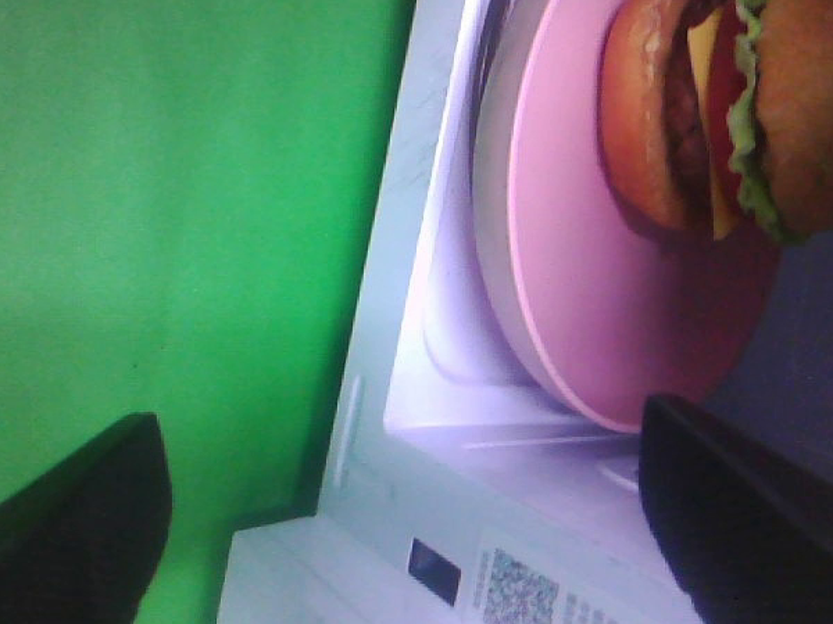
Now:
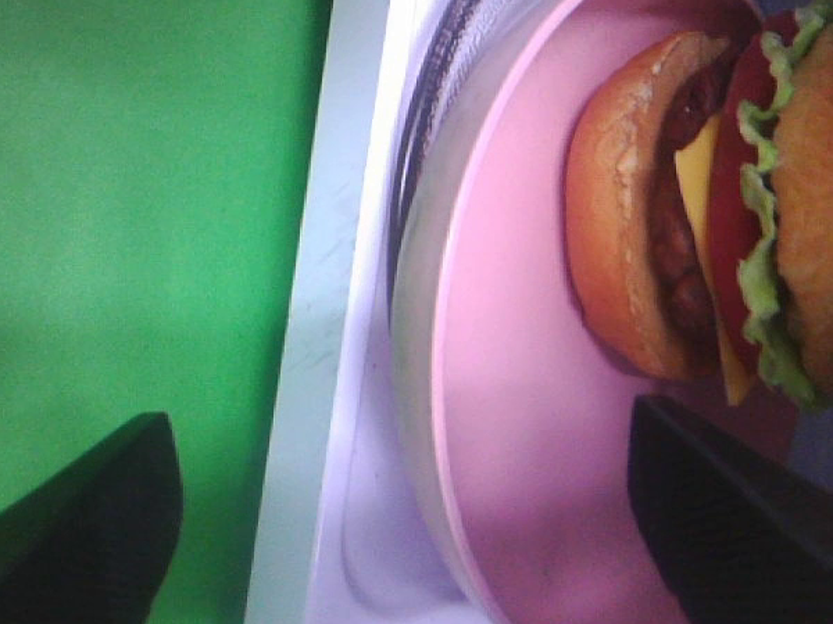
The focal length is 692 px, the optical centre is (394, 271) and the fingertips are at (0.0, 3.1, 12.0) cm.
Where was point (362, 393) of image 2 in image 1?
[445, 203]
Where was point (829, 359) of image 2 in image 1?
[789, 184]
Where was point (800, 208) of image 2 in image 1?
[775, 66]
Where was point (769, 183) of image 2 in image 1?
[754, 48]
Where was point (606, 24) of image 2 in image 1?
out of view
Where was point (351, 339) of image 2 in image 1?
[441, 161]
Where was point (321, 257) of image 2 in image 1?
[418, 104]
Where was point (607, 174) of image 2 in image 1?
[636, 51]
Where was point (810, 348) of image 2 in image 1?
[776, 179]
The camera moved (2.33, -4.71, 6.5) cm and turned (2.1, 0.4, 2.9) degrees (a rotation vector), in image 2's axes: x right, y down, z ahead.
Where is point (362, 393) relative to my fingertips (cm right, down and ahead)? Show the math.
Same point in image 1: (445, 203)
Lens distortion: small
With the camera's turn undone = (445, 203) rotated by (-2.1, -0.4, -2.9) degrees = (437, 226)
Parallax in y = 226 - 393 = -167 px
Pixels from centre = 226 - 271 = -45 px
Depth = (focal length * move down - pixels from centre * move ahead) / parallax = (692 * (-4.71) - (-45) * 6.5) / (-167) = (-3259.32 - (-292.5)) / (-167) = -2966.82 / (-167) = 17.8 cm
Right of the camera = (x - centre x) * depth / focal length = (362 - 394) * 17.8 / 692 = -0.8 cm
Down from the camera = (y - centre y) * depth / focal length = (393 - 271) * 17.8 / 692 = 3.1 cm
Offset = (right, down, depth) - fingertips = (-0.8, 3.1, 17.8) - (0.0, 3.1, 12.0) = (-0.8, 0.0, 5.8) cm
Between the fingers? no
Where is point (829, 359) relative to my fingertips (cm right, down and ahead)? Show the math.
Same point in image 1: (789, 184)
Lens distortion: small
With the camera's turn undone = (789, 184) rotated by (-2.1, -0.4, -2.9) degrees = (777, 190)
Parallax in y = 190 - 359 = -169 px
Pixels from centre = 190 - 271 = -81 px
Depth = (focal length * move down - pixels from centre * move ahead) / parallax = (692 * (-4.71) - (-81) * 6.5) / (-169) = (-3259.32 - (-526.5)) / (-169) = -2732.82 / (-169) = 16.2 cm
Right of the camera: about 10.0 cm
Down from the camera: about 2.0 cm
Offset = (right, down, depth) - fingertips = (10.0, 2.0, 16.2) - (0.0, 3.1, 12.0) = (10.0, -1.1, 4.2) cm
Between the fingers? no
